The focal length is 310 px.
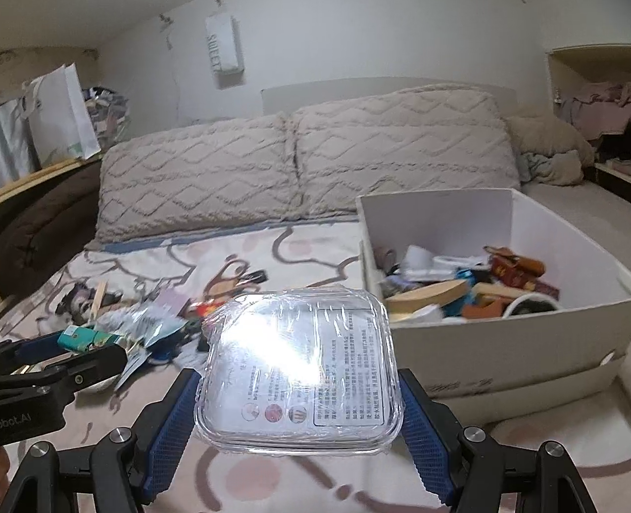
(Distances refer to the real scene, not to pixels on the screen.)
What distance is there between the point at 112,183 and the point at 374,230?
0.834 meters

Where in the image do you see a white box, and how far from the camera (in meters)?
[517, 364], 0.173 meters

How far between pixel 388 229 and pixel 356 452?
39.6 centimetres

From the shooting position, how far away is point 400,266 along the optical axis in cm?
39.2

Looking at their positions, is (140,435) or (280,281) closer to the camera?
(140,435)

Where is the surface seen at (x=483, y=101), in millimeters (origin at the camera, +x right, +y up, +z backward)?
(524, 498, -766)

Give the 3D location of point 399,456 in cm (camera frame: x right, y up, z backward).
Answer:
(6.7, -15.0, -19.1)

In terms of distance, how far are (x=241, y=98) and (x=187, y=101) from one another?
0.847ft

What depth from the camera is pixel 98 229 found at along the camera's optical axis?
79.9 cm

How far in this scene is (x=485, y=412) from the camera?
0.636 feet

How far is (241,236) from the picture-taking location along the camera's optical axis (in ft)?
1.945

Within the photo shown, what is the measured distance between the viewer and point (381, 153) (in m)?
0.790

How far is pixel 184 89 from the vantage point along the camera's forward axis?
1167 millimetres

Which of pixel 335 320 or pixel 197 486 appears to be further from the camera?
pixel 197 486

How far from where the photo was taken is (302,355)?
11.0 cm

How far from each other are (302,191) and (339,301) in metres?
0.730

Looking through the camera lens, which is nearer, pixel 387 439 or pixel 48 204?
pixel 387 439

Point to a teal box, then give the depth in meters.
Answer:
(79,339), 0.158 meters

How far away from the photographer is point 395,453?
194 mm

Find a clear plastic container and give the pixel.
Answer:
(300, 369)
